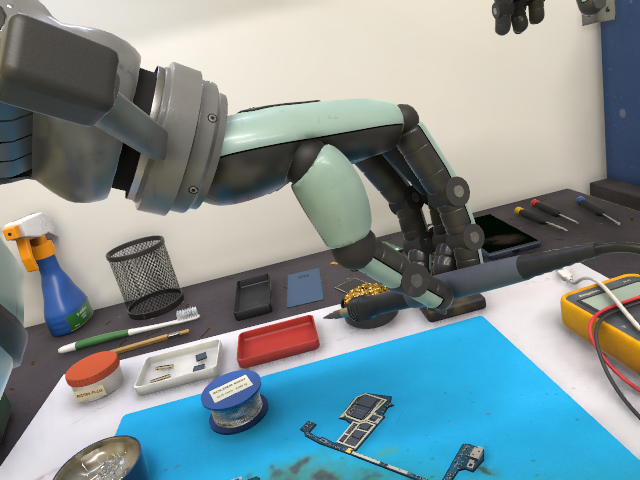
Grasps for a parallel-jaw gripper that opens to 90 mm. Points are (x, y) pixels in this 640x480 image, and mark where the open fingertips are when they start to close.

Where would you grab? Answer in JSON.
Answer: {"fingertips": [[195, 425], [277, 392]]}

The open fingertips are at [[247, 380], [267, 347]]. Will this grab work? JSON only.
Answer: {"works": true}

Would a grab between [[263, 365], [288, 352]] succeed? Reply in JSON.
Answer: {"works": false, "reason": "slips"}

